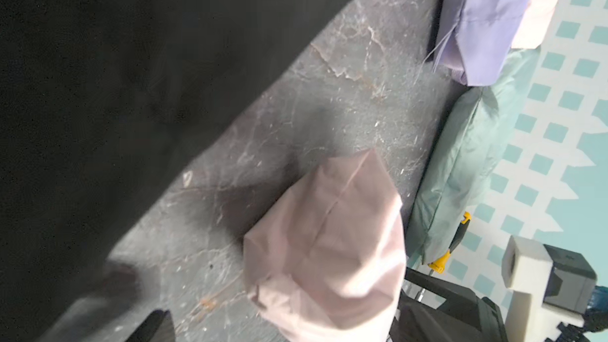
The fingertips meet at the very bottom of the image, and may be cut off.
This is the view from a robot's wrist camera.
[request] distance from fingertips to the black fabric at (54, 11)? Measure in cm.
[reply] 9.1
